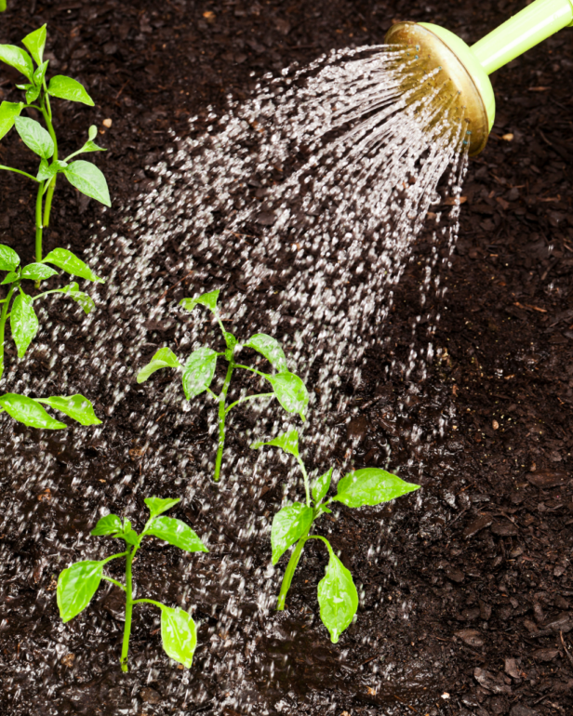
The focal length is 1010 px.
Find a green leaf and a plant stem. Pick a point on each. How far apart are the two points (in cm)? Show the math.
Green leaf: pixel (337, 597), depth ~ 55.2 cm
Plant stem: pixel (127, 609), depth ~ 57.6 cm
Gap in the image plane ~ 11.9 cm
Depth gap = 57.6 - 55.2 = 2.4 cm
Straight-line distance = sqrt(gap in the image plane**2 + depth gap**2) = sqrt(11.9**2 + 2.4**2) = 12.1 cm
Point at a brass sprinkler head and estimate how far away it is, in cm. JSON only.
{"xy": [452, 76], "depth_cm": 67.0}
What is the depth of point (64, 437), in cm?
68.9
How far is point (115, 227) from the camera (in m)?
0.800
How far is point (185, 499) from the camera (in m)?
0.668
